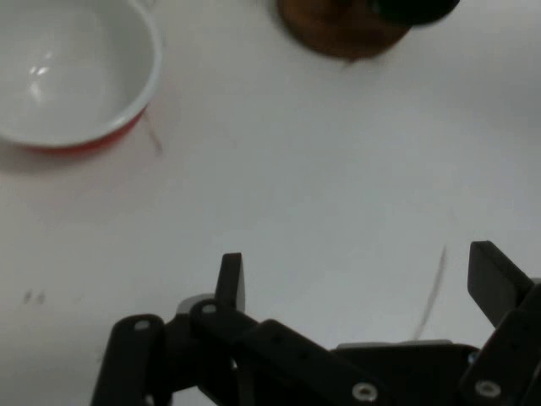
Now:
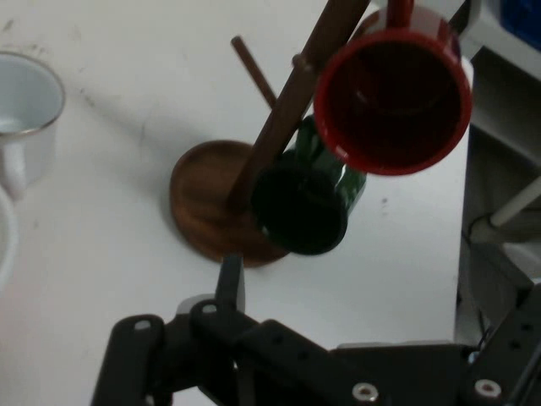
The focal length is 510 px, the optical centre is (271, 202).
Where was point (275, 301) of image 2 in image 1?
[393, 85]
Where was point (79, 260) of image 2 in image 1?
[208, 67]
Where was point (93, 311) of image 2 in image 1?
[231, 109]
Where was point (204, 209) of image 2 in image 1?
[311, 6]
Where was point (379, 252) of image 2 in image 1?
[494, 27]
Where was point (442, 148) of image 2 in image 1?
out of view
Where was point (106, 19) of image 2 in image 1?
out of view
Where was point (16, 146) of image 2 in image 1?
out of view
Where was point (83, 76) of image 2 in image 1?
out of view
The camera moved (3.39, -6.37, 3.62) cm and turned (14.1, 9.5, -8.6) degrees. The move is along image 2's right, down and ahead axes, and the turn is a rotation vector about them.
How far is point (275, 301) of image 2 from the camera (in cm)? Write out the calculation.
Same point in image 1: (393, 85)
Lens distortion: small
Without the rotation = (393, 85) rotated by (-14.1, -9.5, 8.6) degrees = (311, 226)
Disparity in y = 226 - 301 = -75 px
Pixels from centre = 226 - 202 = 24 px
Depth = (focal length × move down - pixels from centre × move ahead) / disparity = (510 × (-6.37) - 24 × 3.62) / (-75) = (-3248.7 - 86.88) / (-75) = -3335.58 / (-75) = 44.5 cm
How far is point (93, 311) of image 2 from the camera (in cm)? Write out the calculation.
Same point in image 1: (231, 109)
Lens distortion: small
Without the rotation = (231, 109) rotated by (-14.1, -9.5, 8.6) degrees = (150, 223)
Disparity in y = 223 - 311 = -88 px
Pixels from centre = 223 - 202 = 21 px
Depth = (focal length × move down - pixels from centre × move ahead) / disparity = (510 × (-6.37) - 21 × 3.62) / (-88) = (-3248.7 - 76.02) / (-88) = -3324.72 / (-88) = 37.8 cm
